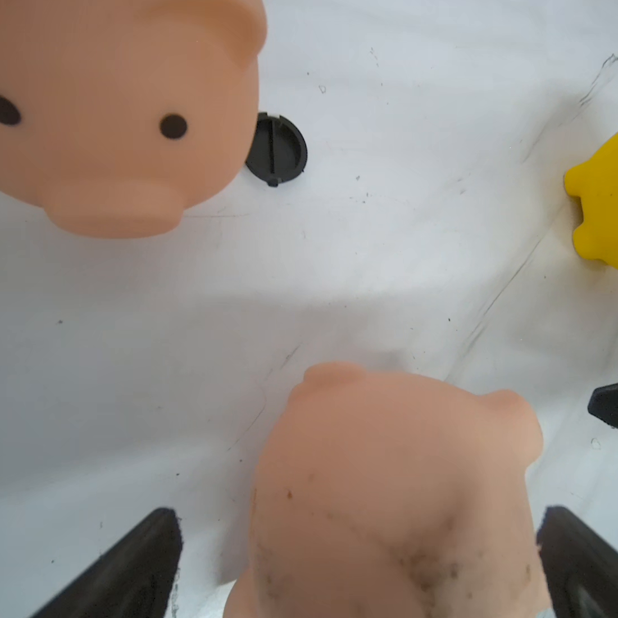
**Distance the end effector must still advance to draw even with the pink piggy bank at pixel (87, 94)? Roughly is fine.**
4 cm

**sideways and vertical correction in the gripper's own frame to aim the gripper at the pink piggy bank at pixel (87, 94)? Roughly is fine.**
7 cm left / 9 cm up

